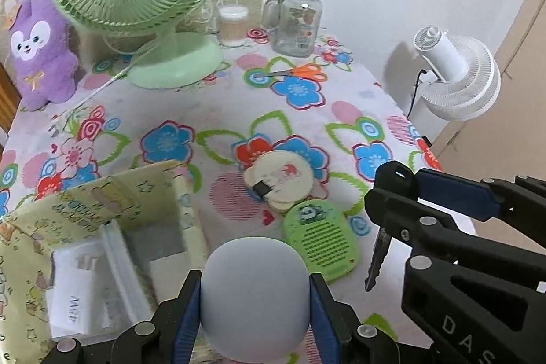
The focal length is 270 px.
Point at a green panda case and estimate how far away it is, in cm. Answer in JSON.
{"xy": [317, 231], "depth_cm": 28.6}
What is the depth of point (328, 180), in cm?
32.5
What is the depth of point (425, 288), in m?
0.060
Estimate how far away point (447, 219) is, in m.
0.085
